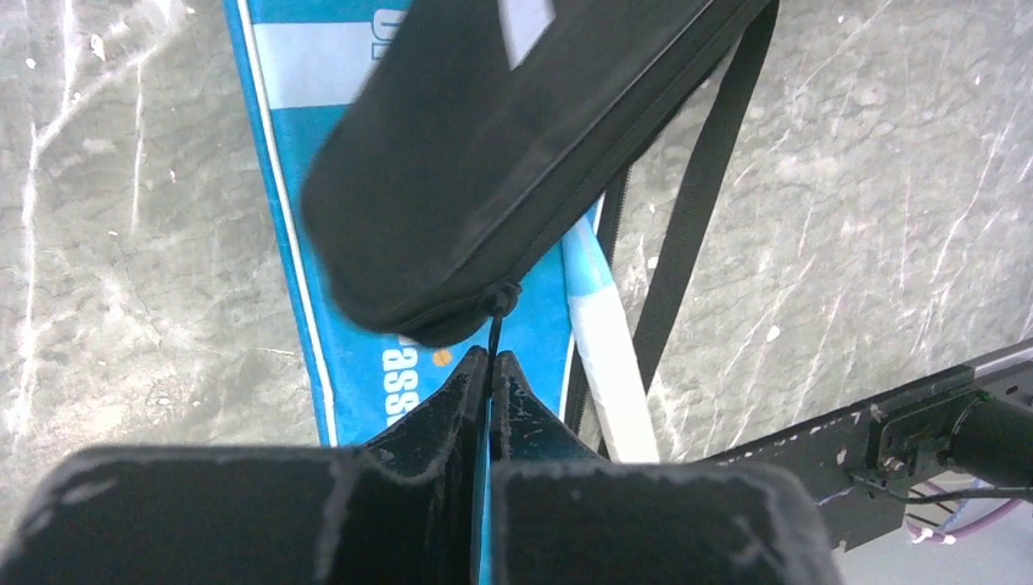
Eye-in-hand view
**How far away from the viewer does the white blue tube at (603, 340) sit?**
Approximately 24.6 centimetres.

